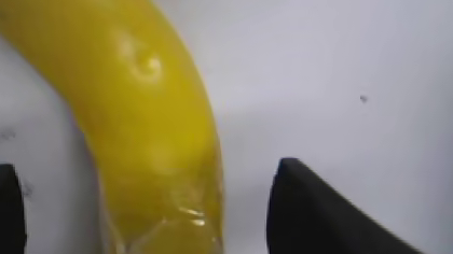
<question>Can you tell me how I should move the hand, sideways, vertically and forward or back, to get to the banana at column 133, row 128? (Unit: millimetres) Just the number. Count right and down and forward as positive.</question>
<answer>[-3, -24, -6]</answer>
